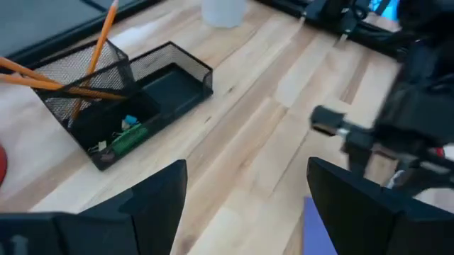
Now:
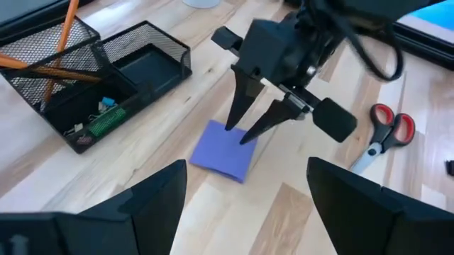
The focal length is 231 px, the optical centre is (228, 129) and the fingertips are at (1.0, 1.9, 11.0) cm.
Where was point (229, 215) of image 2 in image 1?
[249, 242]
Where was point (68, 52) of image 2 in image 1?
[97, 74]
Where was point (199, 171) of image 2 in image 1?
[219, 194]
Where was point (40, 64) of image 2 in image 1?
[71, 85]
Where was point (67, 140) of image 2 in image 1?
[91, 157]
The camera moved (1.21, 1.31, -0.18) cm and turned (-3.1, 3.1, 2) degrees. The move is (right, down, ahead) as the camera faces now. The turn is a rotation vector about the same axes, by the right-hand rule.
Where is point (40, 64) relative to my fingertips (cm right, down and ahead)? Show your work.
Match in image 1: (71, 85)
Lens distortion: small, but the parallax is too slight for a reliable depth
Depth by eye ≈ 24.1 cm
Right of the camera ≈ -20.0 cm
Down from the camera ≈ -7.0 cm
Offset = (right, down, depth) − fingertips = (-20.0, -7.0, 24.1) − (1.0, 1.9, 11.0) = (-21.0, -8.9, 13.1) cm
Between the fingers? no
